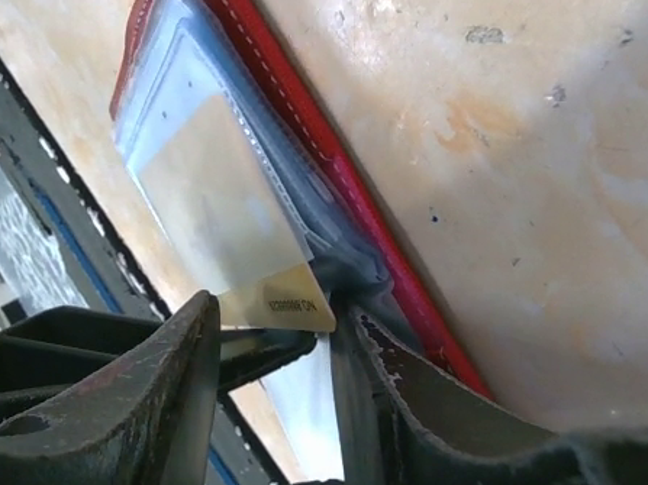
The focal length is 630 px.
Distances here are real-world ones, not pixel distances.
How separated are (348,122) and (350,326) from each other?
0.039 meters

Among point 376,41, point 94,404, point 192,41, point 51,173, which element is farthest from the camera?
point 51,173

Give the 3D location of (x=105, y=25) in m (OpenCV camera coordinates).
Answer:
(-0.066, -0.066, 0.183)

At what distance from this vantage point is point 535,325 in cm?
10.8

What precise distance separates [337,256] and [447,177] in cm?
3.0

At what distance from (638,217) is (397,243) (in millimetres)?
50

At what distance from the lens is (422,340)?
12.5cm

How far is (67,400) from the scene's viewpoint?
82mm

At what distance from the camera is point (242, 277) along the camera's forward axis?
155mm

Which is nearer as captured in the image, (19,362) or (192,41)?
(192,41)

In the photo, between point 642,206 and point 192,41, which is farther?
point 192,41

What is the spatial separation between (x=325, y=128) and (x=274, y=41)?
2.0cm

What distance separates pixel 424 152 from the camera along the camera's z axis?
0.107 meters

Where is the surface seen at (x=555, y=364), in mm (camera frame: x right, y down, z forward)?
(39, 20, 109)

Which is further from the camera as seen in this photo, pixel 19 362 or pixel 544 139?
pixel 19 362

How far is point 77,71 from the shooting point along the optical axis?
22.2 centimetres

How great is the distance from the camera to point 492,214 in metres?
0.102

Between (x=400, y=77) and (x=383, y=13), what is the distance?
1.1 cm

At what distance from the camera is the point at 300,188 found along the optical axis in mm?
123

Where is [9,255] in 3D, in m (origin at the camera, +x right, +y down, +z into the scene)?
(-0.317, 0.013, 0.616)

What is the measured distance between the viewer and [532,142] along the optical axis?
90 mm

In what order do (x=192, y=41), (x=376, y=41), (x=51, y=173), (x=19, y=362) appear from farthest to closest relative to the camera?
(x=51, y=173) → (x=19, y=362) → (x=192, y=41) → (x=376, y=41)

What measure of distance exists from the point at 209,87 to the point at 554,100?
70 mm
